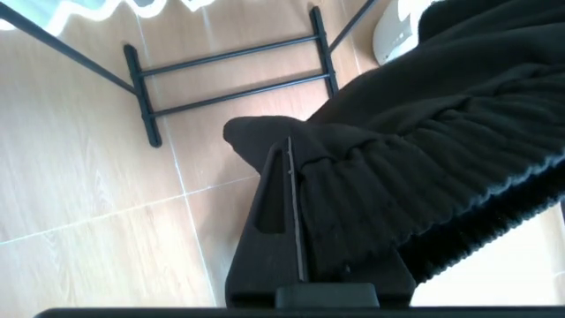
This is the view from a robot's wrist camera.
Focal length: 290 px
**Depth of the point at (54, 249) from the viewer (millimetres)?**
~1107 millimetres

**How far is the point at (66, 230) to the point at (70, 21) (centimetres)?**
~80.0 centimetres

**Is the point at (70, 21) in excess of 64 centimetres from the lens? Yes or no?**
yes

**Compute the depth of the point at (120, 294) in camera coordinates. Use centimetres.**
~113.8 centimetres

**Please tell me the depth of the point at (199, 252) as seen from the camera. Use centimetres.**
~117.4 centimetres

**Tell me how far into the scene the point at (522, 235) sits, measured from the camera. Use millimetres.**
~1355 millimetres

